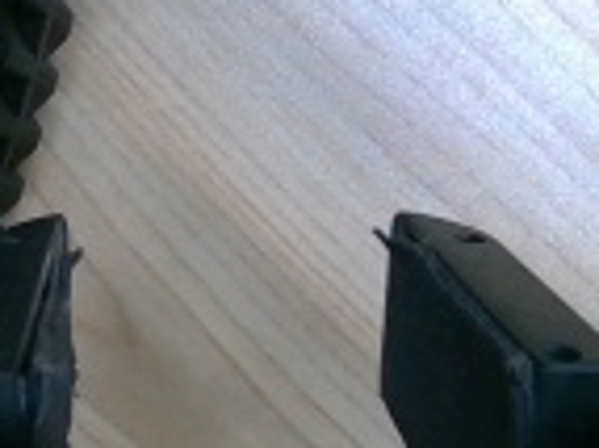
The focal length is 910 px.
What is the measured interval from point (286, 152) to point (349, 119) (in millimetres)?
12

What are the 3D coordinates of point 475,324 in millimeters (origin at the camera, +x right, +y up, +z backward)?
(15, -9, -83)

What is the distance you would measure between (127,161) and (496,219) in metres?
0.065

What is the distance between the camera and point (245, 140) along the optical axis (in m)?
0.158

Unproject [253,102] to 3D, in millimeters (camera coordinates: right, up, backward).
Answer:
(-8, 21, -158)

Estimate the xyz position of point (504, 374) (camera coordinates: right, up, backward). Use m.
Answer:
(0.016, -0.012, -0.077)

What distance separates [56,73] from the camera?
0.460 feet

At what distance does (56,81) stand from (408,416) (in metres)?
0.077

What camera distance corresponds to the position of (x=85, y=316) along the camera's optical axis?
152 mm

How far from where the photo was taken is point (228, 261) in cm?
15.7

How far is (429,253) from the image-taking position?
0.317ft

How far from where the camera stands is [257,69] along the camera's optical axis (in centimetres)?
15.8

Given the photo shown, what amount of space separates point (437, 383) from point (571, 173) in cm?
8.7

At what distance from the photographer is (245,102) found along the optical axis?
0.158m

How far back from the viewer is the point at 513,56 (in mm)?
167

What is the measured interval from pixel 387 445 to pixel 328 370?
0.017m

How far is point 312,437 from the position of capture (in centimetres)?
16.0

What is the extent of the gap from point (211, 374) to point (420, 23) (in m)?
0.071
